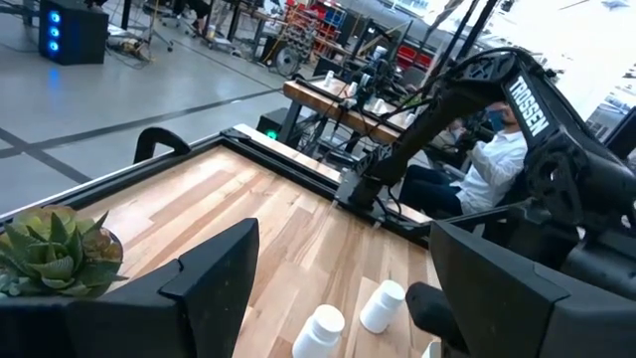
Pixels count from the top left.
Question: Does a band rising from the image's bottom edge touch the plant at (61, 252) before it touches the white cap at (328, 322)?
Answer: no

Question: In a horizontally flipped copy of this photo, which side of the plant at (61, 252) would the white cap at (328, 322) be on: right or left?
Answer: left

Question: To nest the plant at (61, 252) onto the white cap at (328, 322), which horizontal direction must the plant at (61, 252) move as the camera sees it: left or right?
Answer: right

